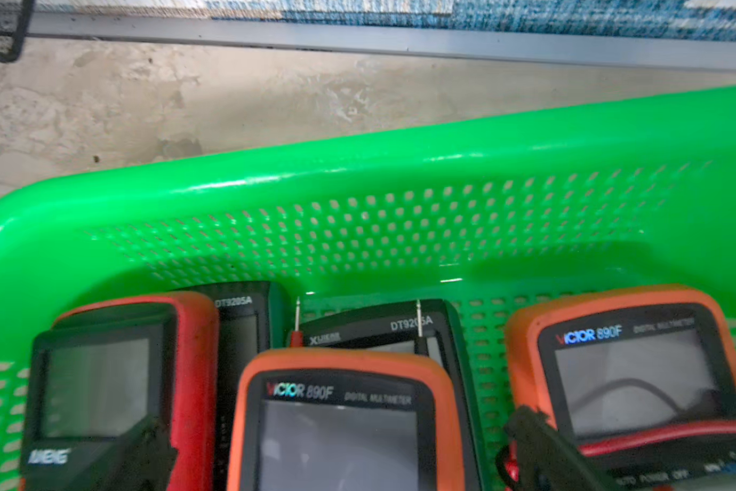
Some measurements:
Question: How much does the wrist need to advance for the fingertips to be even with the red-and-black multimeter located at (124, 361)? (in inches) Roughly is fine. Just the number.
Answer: 2

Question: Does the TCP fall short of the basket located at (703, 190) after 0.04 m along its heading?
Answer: Yes.

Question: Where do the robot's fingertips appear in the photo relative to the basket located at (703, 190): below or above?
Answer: Below.

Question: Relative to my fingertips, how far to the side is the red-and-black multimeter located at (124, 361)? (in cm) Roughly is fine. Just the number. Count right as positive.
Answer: -9

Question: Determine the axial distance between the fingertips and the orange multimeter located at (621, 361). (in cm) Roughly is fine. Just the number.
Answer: 4

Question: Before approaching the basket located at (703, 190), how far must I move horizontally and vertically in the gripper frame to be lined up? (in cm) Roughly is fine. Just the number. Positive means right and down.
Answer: (14, -4)

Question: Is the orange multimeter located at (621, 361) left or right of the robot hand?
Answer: right

